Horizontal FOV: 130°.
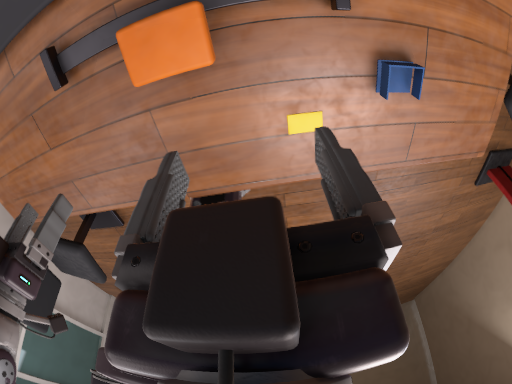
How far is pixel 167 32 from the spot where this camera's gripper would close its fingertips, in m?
0.20

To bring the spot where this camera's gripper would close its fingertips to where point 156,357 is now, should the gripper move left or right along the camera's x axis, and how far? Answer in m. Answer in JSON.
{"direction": "left", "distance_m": 0.022}

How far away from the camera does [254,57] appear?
0.971 ft

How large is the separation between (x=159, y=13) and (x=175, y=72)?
83mm

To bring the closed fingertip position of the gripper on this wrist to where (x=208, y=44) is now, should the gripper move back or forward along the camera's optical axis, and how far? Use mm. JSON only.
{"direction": "forward", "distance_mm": 74}

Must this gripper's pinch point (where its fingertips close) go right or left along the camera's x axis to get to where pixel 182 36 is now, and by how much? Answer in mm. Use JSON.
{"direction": "left", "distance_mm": 83}

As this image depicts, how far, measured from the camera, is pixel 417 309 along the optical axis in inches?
166.12

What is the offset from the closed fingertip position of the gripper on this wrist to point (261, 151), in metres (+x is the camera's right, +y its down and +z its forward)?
(0.016, -0.049, 0.259)

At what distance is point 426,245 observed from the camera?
2316 mm

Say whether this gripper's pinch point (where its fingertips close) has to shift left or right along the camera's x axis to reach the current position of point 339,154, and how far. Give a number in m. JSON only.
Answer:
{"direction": "right", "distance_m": 0.051}

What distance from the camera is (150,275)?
68 mm

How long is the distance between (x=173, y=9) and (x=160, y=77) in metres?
0.09

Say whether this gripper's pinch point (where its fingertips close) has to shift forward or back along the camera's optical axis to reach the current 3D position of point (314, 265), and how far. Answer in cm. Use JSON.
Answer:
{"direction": "back", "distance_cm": 9.3}

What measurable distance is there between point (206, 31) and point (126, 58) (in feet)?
0.36

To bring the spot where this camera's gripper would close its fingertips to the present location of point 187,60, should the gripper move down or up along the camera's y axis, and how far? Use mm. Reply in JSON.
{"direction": "up", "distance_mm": 137}

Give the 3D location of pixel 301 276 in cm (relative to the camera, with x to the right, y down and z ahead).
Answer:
(1.3, 2.4, 6.1)

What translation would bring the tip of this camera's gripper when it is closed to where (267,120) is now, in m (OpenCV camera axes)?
(0.026, -0.096, 0.216)

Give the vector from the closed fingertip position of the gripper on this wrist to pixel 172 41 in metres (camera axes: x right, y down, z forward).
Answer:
(-0.096, -0.157, 0.064)

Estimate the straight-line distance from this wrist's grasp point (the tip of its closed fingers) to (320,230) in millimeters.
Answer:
97

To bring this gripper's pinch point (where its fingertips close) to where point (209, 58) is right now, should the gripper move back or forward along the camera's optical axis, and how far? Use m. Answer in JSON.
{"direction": "forward", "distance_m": 0.085}
